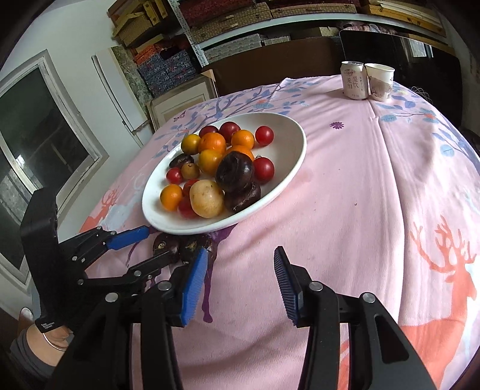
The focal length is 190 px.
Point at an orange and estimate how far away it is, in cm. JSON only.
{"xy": [214, 141], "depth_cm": 27.3}
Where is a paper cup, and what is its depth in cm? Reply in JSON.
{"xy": [377, 82], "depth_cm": 25.1}
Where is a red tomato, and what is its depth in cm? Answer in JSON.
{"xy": [264, 134], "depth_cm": 26.1}
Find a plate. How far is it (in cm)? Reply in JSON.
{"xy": [287, 151], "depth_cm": 23.7}
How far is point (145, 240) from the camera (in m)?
0.243
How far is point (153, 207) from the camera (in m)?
0.252
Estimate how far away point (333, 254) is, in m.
0.145
